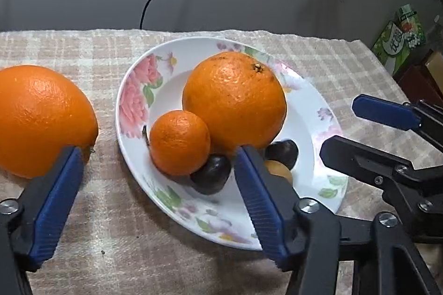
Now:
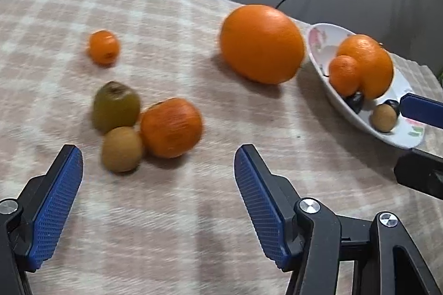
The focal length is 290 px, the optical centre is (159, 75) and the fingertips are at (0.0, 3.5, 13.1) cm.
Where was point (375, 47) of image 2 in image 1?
[244, 77]
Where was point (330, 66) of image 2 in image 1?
[152, 133]
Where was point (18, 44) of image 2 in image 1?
out of view
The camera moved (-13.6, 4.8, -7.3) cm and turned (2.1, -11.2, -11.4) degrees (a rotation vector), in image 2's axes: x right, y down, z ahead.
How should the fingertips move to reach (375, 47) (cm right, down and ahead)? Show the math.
Same point in image 1: (244, 77)
Lens distortion: too large to triangulate
Depth: about 23.3 cm
Right of the camera: about 22.0 cm
Down from the camera: about -2.8 cm
From the fingertips = (right, down, depth) - fingertips = (22.0, -2.8, 23.3) - (0.0, 3.5, 13.1) = (22.0, -6.3, 10.2) cm
Is that point where the fingertips would close? no
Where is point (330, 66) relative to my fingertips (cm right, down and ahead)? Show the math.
Same point in image 1: (152, 133)
Lens distortion: too large to triangulate
Depth: about 23.1 cm
Right of the camera: about 15.6 cm
Down from the camera: about -0.8 cm
From the fingertips = (right, down, depth) - fingertips = (15.6, -0.8, 23.1) - (0.0, 3.5, 13.1) = (15.6, -4.3, 10.0) cm
Is that point where the fingertips would close? no
